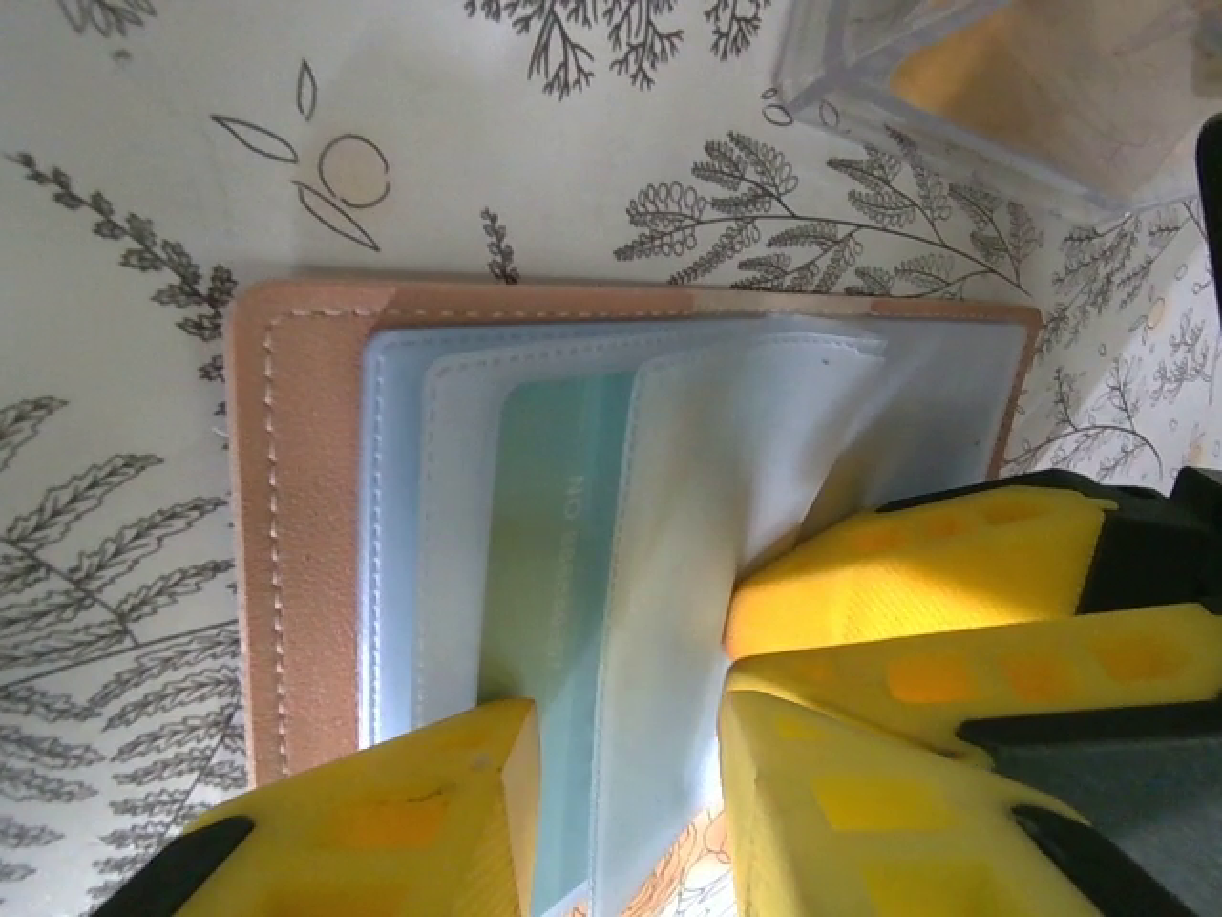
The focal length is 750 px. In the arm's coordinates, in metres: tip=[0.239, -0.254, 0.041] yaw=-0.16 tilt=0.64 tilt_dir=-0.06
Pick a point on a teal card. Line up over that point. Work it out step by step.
Teal card: at (562, 428)
Going straight down, the gripper lands at: (561, 665)
Gap right in the image: about 0.002 m
Gap up in the image: about 0.035 m
Image right, in the arm's axes = (cos(yaw), sin(yaw)) = (cos(-0.16), sin(-0.16)) = (0.987, -0.159)
Image up, in the arm's axes = (-sin(yaw), cos(yaw)) = (0.159, 0.987)
Move = gap right * image right + gap up * image up = 0.002 * (0.987, -0.159) + 0.035 * (0.159, 0.987) = (0.008, 0.034) m
Goal = tip + move = (0.239, -0.254) + (0.008, 0.034) = (0.247, -0.220) m
Distance to move = sqrt(0.008^2 + 0.034^2) = 0.035 m
Lined up before moving (within 0.02 m)? 0.035 >= 0.02, so no
